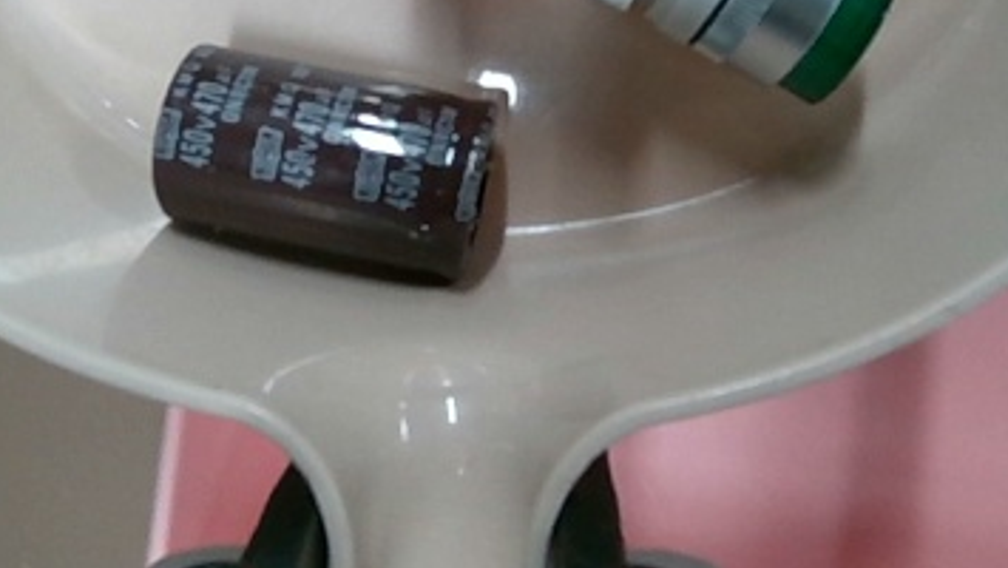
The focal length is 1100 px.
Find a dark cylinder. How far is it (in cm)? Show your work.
Position in the image: (316, 160)
Edges: (156, 129), (484, 195)
Span in the image = √((484 − 156)² + (195 − 129)²) = 335 px
True span ≈ 5.4 cm
Depth = focal length × true span / span in the image = 1100 × 5.4 / 335 = 17.7 cm
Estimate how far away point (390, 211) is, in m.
0.174
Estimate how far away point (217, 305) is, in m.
0.163
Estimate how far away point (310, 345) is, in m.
0.156
